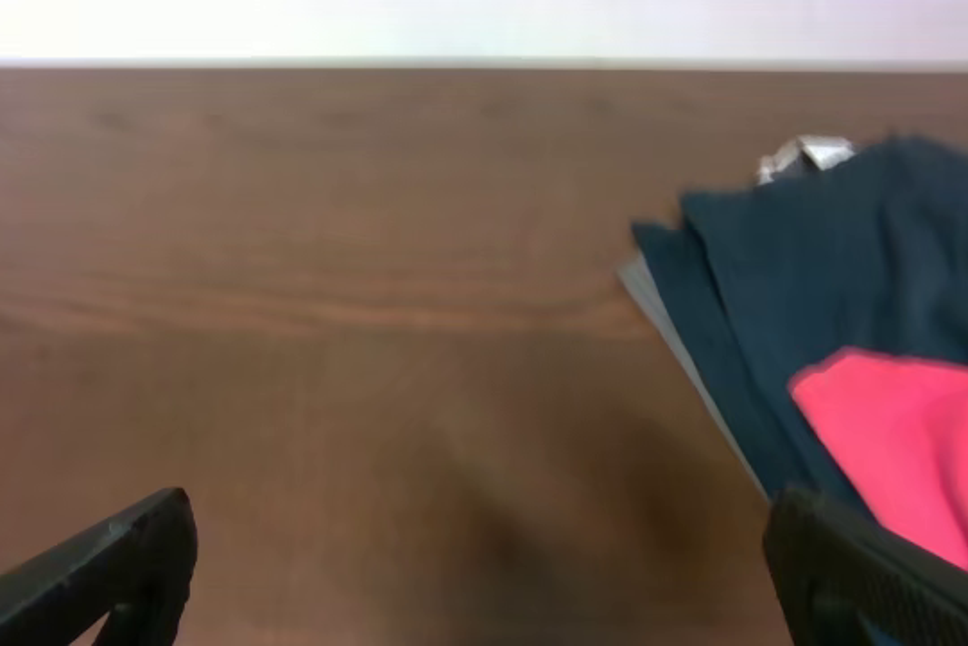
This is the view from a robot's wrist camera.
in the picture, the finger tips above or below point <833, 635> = above
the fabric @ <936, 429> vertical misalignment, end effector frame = 3.1 inches down
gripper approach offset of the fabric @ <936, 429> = 5.6 inches
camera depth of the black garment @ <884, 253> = 12.1 inches
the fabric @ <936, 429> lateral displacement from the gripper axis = 8.0 inches right
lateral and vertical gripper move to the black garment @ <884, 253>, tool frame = 8.6 inches right and 1.0 inches down
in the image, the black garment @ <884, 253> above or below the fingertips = above
